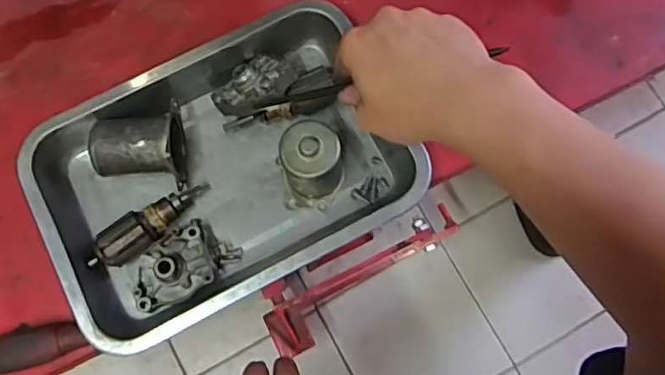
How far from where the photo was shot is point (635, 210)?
1.013 ft

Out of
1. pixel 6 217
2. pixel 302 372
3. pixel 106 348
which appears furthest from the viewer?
pixel 302 372

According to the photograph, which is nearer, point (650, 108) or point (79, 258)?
point (79, 258)

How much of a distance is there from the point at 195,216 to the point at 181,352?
14.72 inches

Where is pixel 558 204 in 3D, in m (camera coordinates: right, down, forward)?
(0.120, 0.009, 0.323)

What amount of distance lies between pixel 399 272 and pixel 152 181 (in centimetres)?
43.2

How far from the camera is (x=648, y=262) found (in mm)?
309

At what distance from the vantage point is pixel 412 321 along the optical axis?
84.7 centimetres

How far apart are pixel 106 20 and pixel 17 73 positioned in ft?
0.322

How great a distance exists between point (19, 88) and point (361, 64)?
36.2cm

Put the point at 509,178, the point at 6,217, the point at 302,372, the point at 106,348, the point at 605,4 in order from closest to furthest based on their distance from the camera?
the point at 509,178 → the point at 106,348 → the point at 6,217 → the point at 605,4 → the point at 302,372

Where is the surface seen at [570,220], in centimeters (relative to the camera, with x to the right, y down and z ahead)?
(12.7, 1.7, 32.3)

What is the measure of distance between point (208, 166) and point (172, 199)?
4.9 cm

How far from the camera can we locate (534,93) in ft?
1.104

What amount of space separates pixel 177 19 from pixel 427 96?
32.0cm

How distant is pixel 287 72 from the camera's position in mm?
507

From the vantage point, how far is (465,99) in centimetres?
33.2

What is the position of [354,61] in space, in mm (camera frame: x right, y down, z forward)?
(14, -81, 382)

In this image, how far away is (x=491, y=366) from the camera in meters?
0.832

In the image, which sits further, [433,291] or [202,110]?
[433,291]

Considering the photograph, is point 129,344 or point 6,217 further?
point 6,217

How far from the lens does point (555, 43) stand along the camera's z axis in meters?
0.570

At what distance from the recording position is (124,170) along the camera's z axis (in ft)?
1.638
